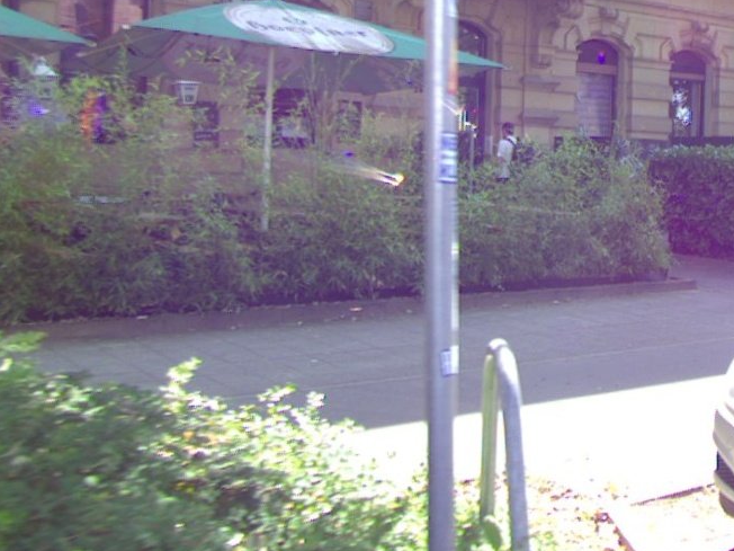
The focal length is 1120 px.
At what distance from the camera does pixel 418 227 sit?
35.5ft

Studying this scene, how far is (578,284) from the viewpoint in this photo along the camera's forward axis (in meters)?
11.4

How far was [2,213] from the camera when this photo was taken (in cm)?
866

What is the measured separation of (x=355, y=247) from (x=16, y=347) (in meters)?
2.96

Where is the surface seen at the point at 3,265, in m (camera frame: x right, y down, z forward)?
(-2.53, -0.10, 8.65)

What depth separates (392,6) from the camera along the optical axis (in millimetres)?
16603

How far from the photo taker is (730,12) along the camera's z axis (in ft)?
67.8

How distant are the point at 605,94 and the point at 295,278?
11505 millimetres

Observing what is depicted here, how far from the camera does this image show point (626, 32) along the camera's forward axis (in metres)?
19.4

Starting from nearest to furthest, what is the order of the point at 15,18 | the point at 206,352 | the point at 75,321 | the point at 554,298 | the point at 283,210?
the point at 206,352, the point at 75,321, the point at 283,210, the point at 554,298, the point at 15,18

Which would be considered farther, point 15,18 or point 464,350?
point 15,18

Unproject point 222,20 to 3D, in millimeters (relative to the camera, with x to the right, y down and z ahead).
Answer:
(-1379, -2412, 11289)

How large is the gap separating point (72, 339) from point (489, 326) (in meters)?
3.26

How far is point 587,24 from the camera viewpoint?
1887 cm

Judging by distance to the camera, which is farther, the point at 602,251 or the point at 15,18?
the point at 15,18

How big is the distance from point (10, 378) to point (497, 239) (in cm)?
499

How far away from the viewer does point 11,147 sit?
28.6 ft

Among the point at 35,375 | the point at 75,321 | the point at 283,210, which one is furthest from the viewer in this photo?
the point at 283,210

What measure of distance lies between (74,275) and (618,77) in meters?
13.1

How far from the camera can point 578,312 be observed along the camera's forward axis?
34.2ft

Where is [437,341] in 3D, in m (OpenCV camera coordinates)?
(0.58, 0.50, 8.94)

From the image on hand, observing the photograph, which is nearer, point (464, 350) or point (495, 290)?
point (464, 350)

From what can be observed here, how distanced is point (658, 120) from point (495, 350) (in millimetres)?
12671
